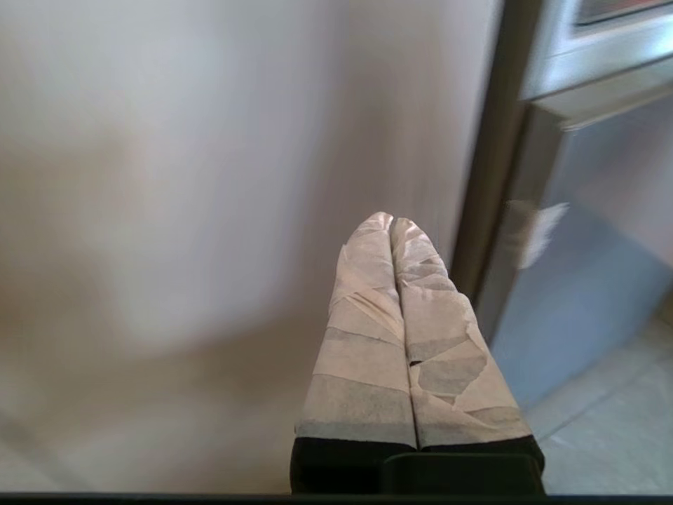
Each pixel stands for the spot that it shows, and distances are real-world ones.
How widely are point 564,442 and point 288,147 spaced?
96.3 centimetres

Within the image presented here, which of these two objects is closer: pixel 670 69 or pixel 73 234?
pixel 73 234

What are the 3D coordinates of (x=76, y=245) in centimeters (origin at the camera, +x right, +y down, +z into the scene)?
(-20.8, -0.5, 37.1)

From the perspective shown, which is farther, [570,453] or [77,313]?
[570,453]

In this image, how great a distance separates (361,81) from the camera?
1.256ft

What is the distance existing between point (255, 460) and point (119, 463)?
23.7cm

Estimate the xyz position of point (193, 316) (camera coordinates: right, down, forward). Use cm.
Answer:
(-15.0, 6.6, 48.1)

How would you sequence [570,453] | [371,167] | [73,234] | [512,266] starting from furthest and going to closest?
[570,453] > [512,266] > [371,167] > [73,234]

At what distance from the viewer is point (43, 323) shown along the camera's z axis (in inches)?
15.88

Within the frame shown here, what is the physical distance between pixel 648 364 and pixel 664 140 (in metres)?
0.821

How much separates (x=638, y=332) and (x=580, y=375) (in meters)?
0.189

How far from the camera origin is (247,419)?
674 millimetres

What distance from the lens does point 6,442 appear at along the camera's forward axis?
0.480 m

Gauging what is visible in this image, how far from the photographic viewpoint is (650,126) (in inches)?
19.39

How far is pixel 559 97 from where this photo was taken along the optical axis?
46.7 centimetres

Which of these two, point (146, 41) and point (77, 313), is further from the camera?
point (77, 313)

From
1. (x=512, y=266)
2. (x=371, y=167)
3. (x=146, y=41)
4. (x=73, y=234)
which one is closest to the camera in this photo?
(x=146, y=41)

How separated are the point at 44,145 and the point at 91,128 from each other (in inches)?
1.24

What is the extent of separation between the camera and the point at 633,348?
45.50 inches

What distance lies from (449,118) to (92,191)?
32.4 centimetres

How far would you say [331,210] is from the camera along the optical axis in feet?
1.520

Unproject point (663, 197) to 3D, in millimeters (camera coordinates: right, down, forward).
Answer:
(460, -78, 639)

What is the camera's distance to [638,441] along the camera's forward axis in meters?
0.995
